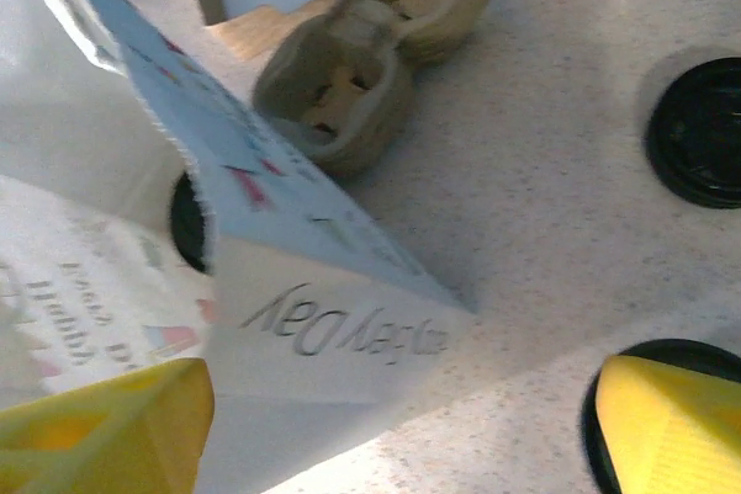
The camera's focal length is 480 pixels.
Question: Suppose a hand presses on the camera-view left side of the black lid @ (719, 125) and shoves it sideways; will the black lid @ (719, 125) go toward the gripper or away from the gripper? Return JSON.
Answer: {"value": "away from the gripper"}

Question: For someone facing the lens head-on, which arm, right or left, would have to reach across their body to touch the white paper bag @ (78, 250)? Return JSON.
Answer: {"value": "left"}

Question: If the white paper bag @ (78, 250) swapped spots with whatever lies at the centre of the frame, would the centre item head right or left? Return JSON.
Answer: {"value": "left"}

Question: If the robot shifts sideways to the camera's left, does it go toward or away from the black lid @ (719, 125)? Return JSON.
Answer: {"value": "away from"}

